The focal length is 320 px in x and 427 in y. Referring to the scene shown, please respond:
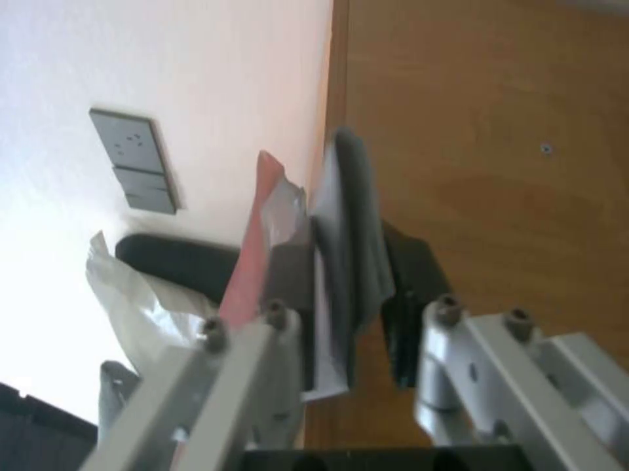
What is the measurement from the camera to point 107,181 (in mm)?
572

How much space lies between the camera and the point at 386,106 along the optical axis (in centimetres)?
22.1

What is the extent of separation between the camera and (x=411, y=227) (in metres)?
0.18

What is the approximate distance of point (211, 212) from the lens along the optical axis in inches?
23.73

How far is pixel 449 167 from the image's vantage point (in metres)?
0.21

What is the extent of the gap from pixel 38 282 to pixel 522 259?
44.09 inches

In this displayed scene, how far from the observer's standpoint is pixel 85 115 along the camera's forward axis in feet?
1.56

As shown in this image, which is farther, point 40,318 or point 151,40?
point 40,318

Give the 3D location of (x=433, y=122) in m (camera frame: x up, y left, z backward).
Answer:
(0.059, -0.083, -0.221)

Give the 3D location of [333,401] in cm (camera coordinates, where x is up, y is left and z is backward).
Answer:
(-5.5, -0.8, -13.9)

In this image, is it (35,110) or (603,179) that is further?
(35,110)

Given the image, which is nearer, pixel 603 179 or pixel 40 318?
pixel 603 179

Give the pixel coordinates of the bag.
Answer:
(348, 228)

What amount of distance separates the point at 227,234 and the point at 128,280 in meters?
0.22

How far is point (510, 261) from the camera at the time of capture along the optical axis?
0.600 ft

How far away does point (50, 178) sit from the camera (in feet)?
1.90

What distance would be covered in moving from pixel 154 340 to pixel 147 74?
408mm
